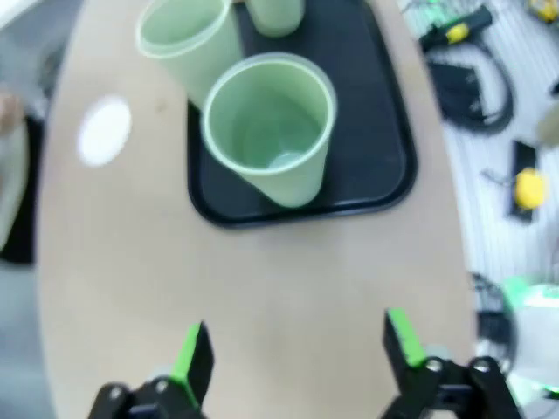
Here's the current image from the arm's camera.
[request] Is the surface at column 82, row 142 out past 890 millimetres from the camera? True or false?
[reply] False
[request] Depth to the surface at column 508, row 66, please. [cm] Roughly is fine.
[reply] 48 centimetres
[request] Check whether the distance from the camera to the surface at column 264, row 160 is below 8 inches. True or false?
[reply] False
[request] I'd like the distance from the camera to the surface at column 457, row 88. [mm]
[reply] 477 millimetres
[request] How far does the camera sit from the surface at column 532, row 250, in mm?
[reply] 419 millimetres
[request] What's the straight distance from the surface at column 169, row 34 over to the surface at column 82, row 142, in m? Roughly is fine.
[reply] 0.25 metres
